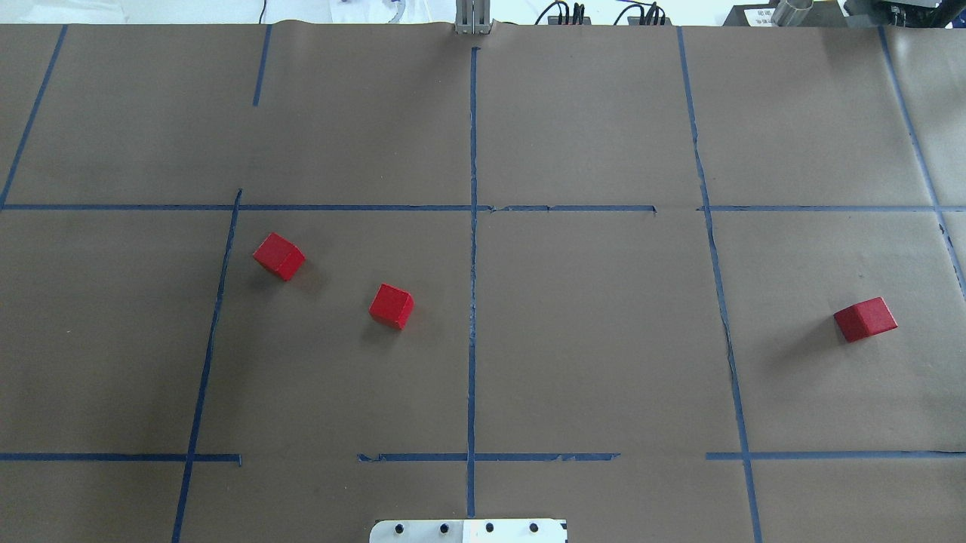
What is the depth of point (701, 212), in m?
0.898
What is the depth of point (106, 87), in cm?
97.7
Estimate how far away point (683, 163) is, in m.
0.933
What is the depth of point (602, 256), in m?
0.864
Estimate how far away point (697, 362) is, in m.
0.807
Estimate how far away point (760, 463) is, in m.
0.757
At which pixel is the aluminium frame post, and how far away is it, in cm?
(472, 17), 99.4 cm
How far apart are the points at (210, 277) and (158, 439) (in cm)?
25.0
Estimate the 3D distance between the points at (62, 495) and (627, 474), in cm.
79.1
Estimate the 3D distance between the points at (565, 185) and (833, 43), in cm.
62.5
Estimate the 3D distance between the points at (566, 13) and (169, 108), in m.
0.811
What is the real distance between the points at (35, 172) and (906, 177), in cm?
151.9
